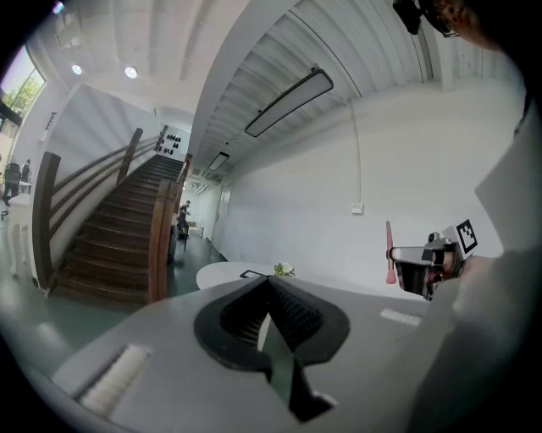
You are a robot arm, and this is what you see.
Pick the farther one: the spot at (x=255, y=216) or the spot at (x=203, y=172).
the spot at (x=203, y=172)
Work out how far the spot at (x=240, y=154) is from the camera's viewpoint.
287 centimeters
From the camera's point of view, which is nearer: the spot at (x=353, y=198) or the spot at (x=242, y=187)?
the spot at (x=353, y=198)
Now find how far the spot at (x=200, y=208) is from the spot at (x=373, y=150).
625 centimeters
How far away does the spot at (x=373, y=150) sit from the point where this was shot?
87 centimeters
